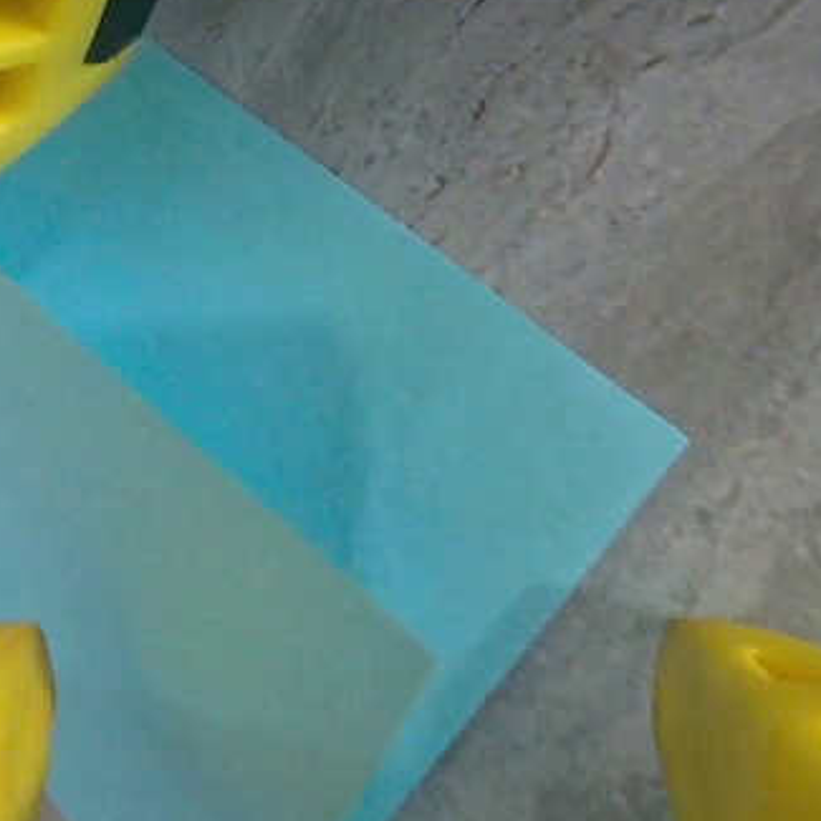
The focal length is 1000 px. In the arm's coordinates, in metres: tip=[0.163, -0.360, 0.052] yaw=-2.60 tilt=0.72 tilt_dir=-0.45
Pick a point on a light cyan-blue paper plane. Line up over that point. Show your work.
Light cyan-blue paper plane: at (175, 319)
Where the gripper would land: (465, 625)
Offset right in the image ≈ -0.041 m
Offset up in the image ≈ 0.040 m
Image right, in the arm's axes = (cos(yaw), sin(yaw)) = (cos(-2.60), sin(-2.60)) = (-0.857, -0.516)
Image up, in the arm's axes = (-sin(yaw), cos(yaw)) = (0.516, -0.857)
Move = offset right × image right + offset up × image up = -0.041 × (-0.857, -0.516) + 0.040 × (0.516, -0.857) = (0.056, -0.013) m
New position = tip + move = (0.163, -0.360) + (0.056, -0.013) = (0.219, -0.373) m
Length of the move = √(0.056² + (-0.013)²) = 0.057 m
Already lined up (within 0.02 m)? 0.057 ≥ 0.02, so no
